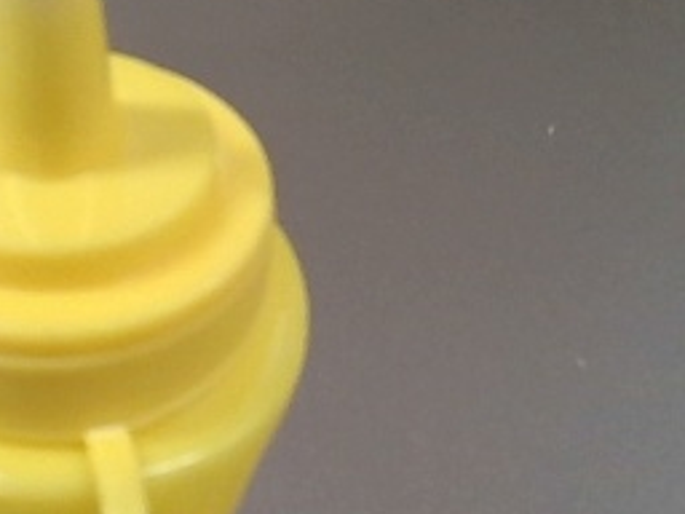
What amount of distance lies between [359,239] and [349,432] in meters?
0.057

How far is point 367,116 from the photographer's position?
311 millimetres

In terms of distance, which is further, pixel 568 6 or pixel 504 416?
pixel 568 6

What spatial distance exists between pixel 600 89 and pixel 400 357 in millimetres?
105

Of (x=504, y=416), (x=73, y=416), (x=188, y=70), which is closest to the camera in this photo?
(x=73, y=416)

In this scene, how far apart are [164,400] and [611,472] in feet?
0.611

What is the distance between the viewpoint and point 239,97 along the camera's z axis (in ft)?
1.026

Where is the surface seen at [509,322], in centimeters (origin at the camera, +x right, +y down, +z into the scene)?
(4.2, 1.7, 27.8)

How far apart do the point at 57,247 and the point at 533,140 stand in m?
0.236

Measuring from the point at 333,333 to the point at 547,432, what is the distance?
58 mm

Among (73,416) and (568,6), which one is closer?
(73,416)

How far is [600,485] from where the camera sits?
256 mm

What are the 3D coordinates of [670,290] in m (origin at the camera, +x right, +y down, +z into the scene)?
(0.083, 0.009, 0.286)

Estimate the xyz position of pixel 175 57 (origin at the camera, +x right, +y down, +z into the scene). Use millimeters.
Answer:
(-52, -61, 320)

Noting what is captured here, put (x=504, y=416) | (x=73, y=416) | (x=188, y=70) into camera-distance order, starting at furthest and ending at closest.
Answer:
1. (x=188, y=70)
2. (x=504, y=416)
3. (x=73, y=416)

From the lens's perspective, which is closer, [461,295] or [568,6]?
[461,295]

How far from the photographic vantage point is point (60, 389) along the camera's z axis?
0.090 meters

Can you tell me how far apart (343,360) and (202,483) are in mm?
172

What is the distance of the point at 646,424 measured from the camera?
0.266m

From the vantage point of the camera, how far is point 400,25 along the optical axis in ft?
1.082

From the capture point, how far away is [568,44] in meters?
0.328

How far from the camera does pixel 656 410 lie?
0.879 feet

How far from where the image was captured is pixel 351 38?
0.327 m
